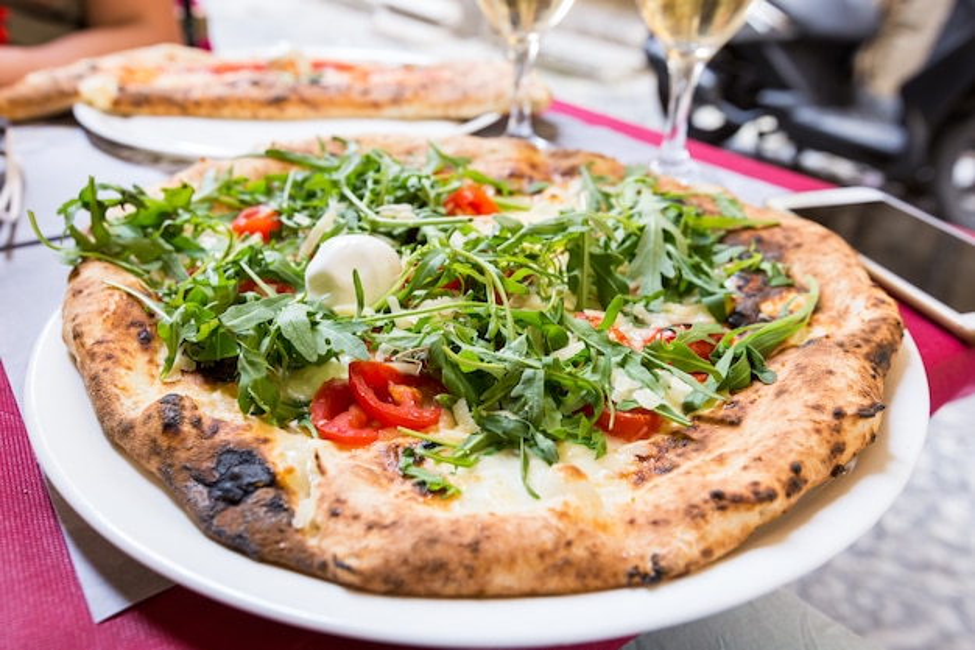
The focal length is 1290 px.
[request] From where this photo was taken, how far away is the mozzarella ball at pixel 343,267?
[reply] 502 mm
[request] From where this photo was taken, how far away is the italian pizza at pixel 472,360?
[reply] 455 mm
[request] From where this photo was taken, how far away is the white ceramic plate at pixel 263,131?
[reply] 800 mm
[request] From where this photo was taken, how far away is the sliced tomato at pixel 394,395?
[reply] 462 mm
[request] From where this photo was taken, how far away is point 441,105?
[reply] 811 mm
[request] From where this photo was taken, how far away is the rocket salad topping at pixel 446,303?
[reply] 499 mm
